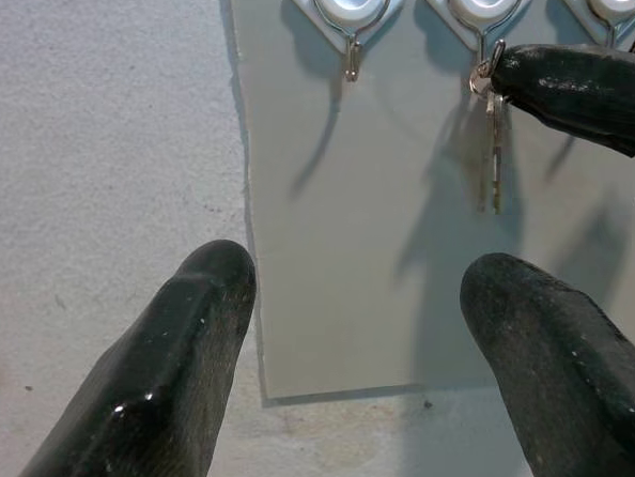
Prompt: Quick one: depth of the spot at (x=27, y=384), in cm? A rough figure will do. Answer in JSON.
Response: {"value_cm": 24}

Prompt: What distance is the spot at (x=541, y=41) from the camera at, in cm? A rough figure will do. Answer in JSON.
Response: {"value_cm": 20}

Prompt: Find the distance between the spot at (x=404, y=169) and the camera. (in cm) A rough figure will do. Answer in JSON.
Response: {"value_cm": 21}

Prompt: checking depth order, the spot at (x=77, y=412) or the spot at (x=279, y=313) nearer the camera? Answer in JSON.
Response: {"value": "spot at (x=77, y=412)"}

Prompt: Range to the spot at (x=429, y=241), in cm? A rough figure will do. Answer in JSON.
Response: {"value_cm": 22}

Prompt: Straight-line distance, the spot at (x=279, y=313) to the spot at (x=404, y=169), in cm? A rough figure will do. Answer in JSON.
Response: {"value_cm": 10}

